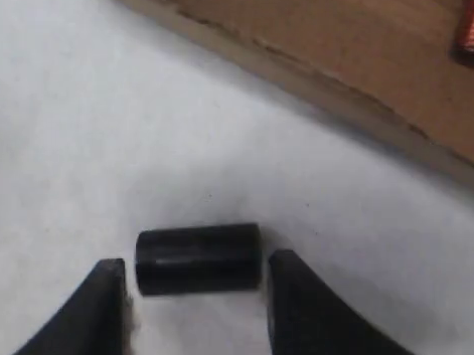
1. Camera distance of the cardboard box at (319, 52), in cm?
13.5
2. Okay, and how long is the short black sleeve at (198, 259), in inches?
1.3
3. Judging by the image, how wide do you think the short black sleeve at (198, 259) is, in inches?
0.7
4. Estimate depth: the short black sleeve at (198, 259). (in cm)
12.6
